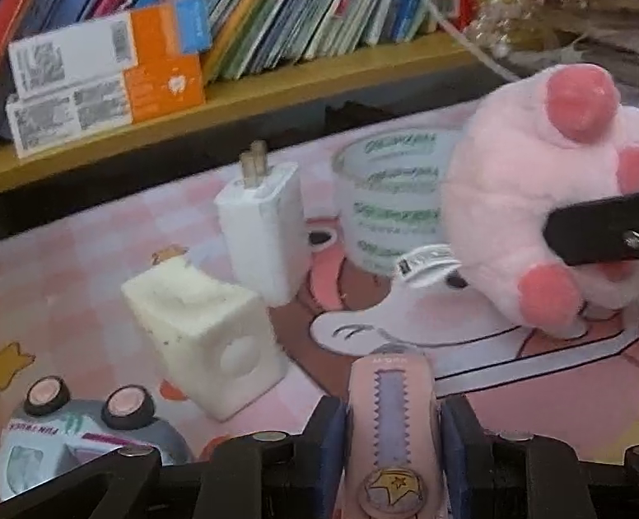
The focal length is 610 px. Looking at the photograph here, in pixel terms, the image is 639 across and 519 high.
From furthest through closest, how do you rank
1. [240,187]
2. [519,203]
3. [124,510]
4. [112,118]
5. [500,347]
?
[112,118] > [240,187] > [500,347] > [519,203] > [124,510]

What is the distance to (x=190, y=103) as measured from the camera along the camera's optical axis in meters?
0.446

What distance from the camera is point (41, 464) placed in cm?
14.9

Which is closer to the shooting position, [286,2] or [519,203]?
[519,203]

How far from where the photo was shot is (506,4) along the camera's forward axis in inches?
22.57

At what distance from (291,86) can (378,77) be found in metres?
0.075

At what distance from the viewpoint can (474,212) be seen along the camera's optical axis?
0.631ft

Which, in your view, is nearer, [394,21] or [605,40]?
[605,40]

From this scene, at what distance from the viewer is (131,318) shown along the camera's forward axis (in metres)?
0.279

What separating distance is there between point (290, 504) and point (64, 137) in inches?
15.23

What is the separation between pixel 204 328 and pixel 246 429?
0.039m

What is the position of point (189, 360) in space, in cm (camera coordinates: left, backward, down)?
(4.3, -19.8, 3.3)

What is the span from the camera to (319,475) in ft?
0.315

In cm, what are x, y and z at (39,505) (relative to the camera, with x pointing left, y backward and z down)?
(4.2, -7.8, 3.5)

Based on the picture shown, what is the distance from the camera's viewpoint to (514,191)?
0.597ft

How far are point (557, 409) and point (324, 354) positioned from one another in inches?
3.58

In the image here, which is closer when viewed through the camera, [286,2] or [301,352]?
[301,352]

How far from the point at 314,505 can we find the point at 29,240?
13.57 inches

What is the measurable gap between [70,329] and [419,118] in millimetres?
323

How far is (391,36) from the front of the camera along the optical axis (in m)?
0.572

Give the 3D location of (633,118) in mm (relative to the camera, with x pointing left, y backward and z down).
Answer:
(-99, -174, -46)

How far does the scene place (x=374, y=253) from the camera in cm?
27.8

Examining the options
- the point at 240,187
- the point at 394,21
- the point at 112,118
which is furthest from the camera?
the point at 394,21
